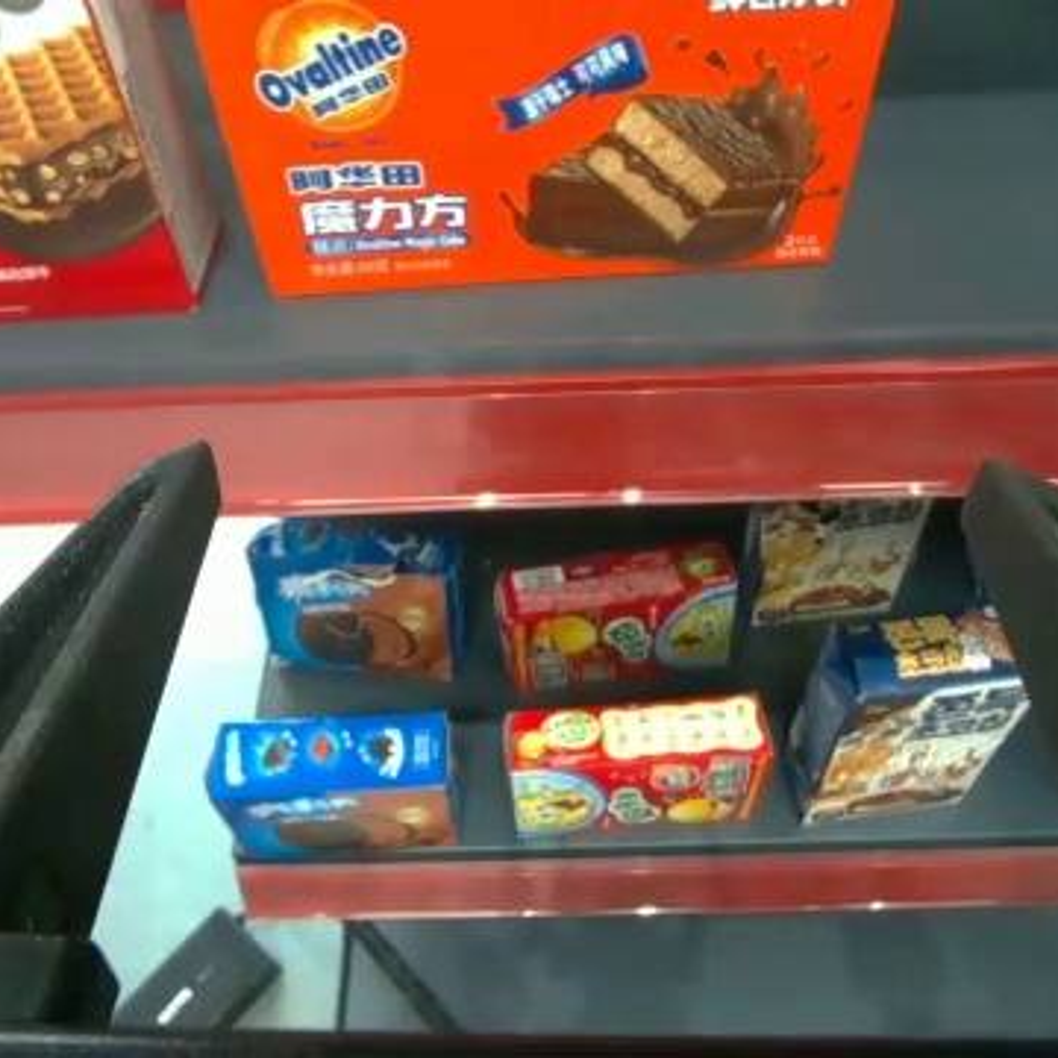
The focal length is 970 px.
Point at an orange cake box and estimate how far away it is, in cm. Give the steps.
Pixel: (545, 133)
Edges: (230, 148), (859, 148)
Span in the image = 859 - 230 = 629 px
Physical span ~ 15.8 cm
Depth = focal length * physical span / span in the image = 970 * 15.8 / 629 = 24.4 cm
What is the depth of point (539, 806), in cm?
50.9
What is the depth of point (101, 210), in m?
0.249
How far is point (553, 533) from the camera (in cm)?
59.3
